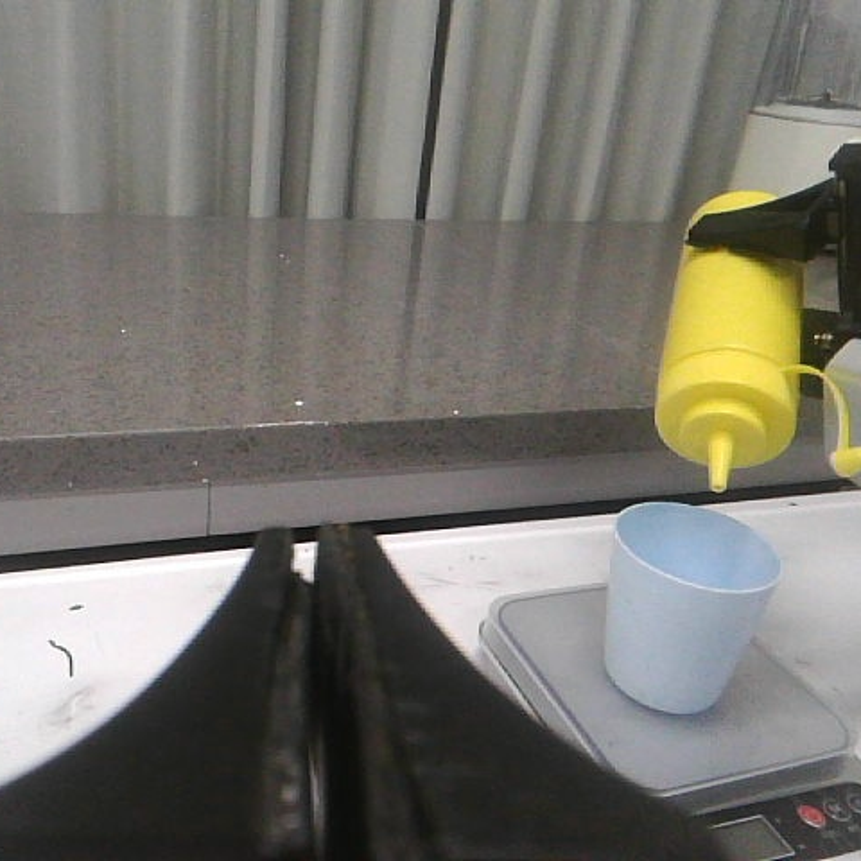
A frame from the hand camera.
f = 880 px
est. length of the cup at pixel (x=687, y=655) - 4 in
